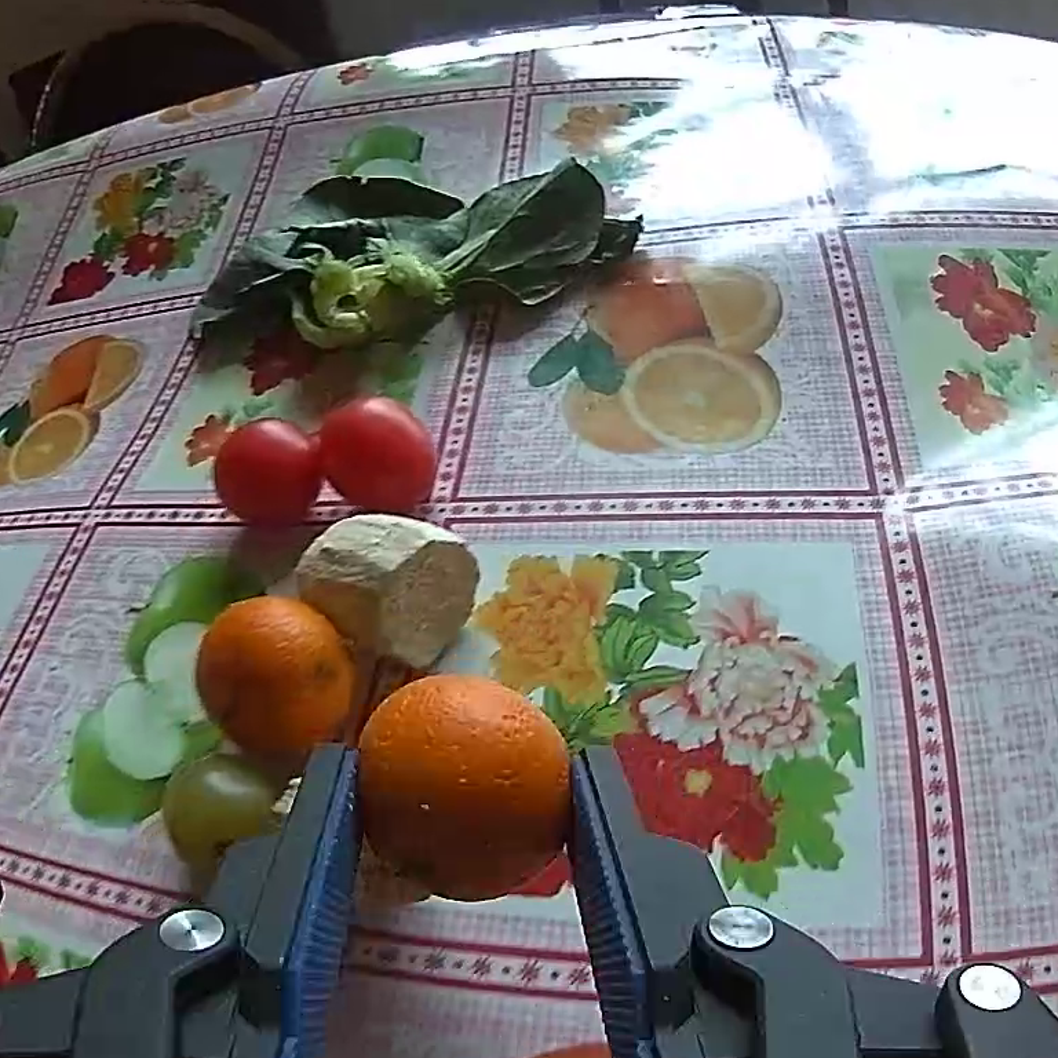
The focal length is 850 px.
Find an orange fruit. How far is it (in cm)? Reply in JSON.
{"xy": [462, 768], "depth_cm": 11.0}
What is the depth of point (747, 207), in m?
0.28
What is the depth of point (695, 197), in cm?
29.4
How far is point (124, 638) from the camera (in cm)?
23.2
